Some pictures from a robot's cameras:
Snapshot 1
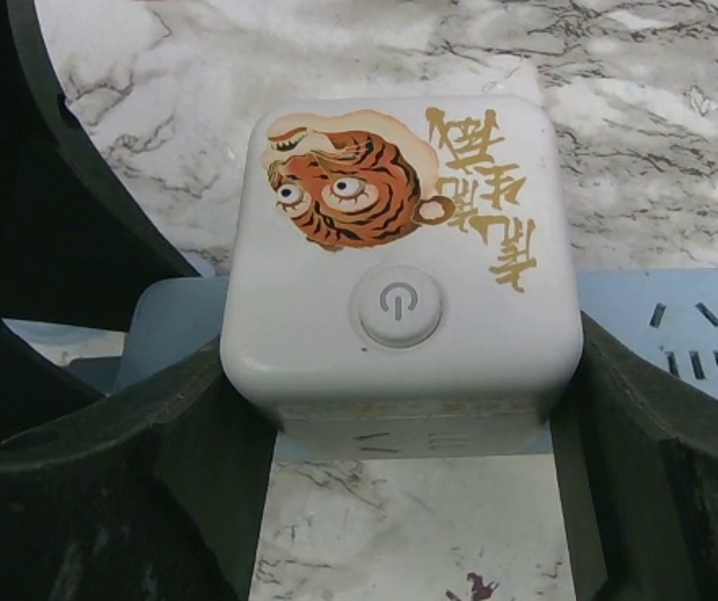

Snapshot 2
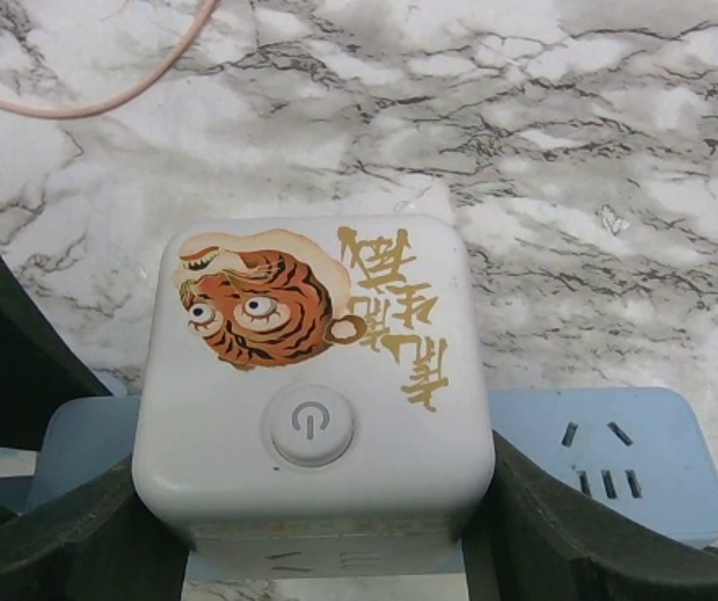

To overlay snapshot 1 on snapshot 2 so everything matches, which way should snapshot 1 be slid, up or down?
down
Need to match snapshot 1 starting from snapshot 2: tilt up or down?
down
